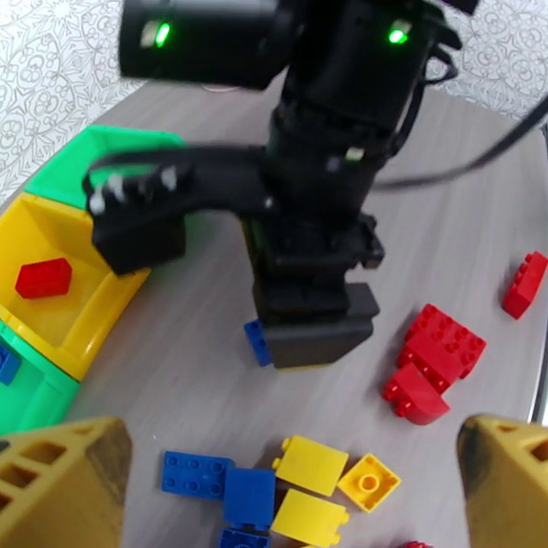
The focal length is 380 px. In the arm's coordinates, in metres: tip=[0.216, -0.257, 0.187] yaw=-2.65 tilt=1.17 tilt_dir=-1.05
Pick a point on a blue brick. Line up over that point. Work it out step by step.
Blue brick: pixel (189, 474)
Going straight down, the gripper lands at: (298, 489)
Offset right in the picture ≈ -0.075 m
Offset up in the picture ≈ 0.008 m
Picture right, in the arm's axes = (cos(yaw), sin(yaw)) = (cos(-2.65), sin(-2.65)) = (-0.882, -0.472)
Picture up, in the arm's axes = (-sin(yaw), cos(yaw)) = (0.472, -0.882)
Move = offset right × picture right + offset up × picture up = -0.075 × (-0.882, -0.472) + 0.008 × (0.472, -0.882) = (0.070, 0.028) m
Target = tip + move = (0.216, -0.257) + (0.070, 0.028) = (0.286, -0.229) m
Distance to move = √(0.070² + 0.028²) = 0.075 m
Lined up to begin with (within 0.02 m)? 0.075 ≥ 0.02, so no
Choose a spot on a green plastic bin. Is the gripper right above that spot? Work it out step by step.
Green plastic bin: pixel (109, 141)
Going straight down, the gripper lands at: (298, 489)
Offset right in the picture ≈ -0.211 m
Offset up in the picture ≈ 0.333 m
Picture right, in the arm's axes = (cos(yaw), sin(yaw)) = (cos(-2.65), sin(-2.65)) = (-0.882, -0.472)
Picture up, in the arm's axes = (-sin(yaw), cos(yaw)) = (0.472, -0.882)
Move = offset right × picture right + offset up × picture up = -0.211 × (-0.882, -0.472) + 0.333 × (0.472, -0.882) = (0.343, -0.194) m
Target = tip + move = (0.216, -0.257) + (0.343, -0.194) = (0.559, -0.451) m
Distance to move = √(0.343² + (-0.194)²) = 0.394 m
Lined up (within 0.02 m)? 0.394 ≥ 0.02, so no
